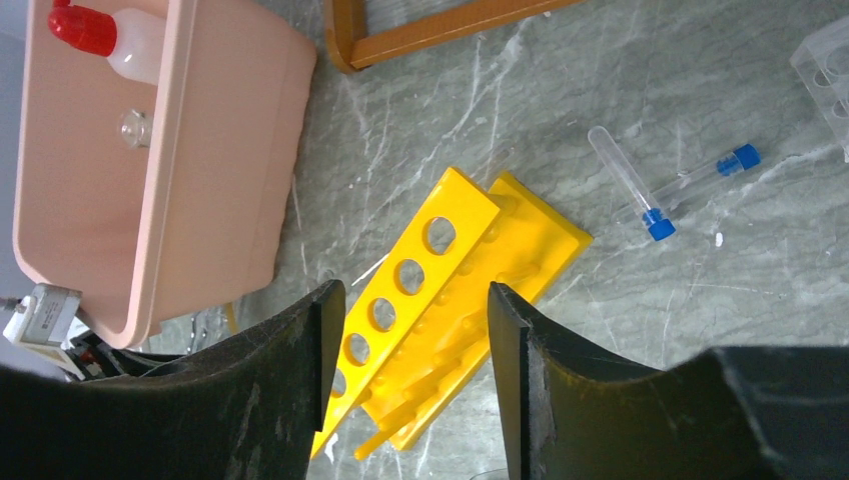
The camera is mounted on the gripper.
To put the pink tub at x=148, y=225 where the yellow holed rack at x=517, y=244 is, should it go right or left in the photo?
right
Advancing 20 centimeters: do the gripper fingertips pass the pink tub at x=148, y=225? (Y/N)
Y
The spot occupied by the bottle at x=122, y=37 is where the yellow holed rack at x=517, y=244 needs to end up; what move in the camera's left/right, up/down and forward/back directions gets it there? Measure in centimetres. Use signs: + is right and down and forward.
-31.3, -16.9, 5.1
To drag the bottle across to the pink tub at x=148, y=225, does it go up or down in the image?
down
